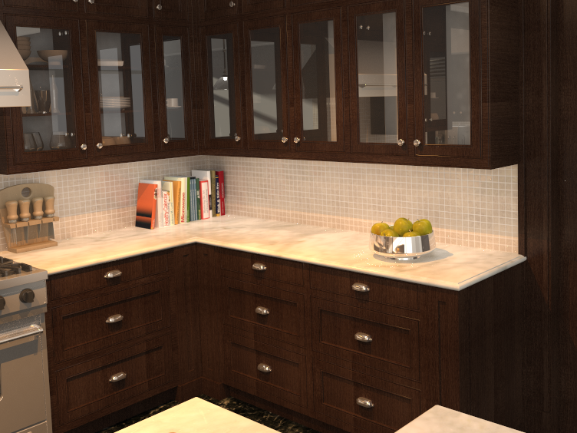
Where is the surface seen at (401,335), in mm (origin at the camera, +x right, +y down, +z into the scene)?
(496, 519, 2999)

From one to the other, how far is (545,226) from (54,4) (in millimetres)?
2673

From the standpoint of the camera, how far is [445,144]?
303 centimetres

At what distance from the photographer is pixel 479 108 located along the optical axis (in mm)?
2880

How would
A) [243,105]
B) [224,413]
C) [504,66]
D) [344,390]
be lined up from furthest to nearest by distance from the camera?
[243,105], [344,390], [504,66], [224,413]

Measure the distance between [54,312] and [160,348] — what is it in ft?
2.26

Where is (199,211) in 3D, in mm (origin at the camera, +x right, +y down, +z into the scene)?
(-577, -36, 4440)

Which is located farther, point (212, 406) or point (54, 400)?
point (54, 400)

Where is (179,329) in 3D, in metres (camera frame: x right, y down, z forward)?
(-0.60, 0.62, 3.88)

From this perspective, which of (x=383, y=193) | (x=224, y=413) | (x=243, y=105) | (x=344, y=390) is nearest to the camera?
(x=224, y=413)

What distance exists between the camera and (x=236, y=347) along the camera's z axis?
150 inches

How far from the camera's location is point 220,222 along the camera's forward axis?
433 centimetres

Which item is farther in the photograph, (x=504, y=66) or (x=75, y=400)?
(x=75, y=400)

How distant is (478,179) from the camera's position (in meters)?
3.27

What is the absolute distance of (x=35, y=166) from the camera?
351 cm

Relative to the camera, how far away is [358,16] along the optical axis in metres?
3.26

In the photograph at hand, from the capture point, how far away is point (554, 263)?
10.2 feet

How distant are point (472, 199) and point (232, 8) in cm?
176

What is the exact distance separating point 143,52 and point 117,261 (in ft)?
3.98

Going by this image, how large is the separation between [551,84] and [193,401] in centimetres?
212

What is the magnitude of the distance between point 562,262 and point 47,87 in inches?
106

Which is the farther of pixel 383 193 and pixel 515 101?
pixel 383 193

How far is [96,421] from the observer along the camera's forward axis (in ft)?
11.9
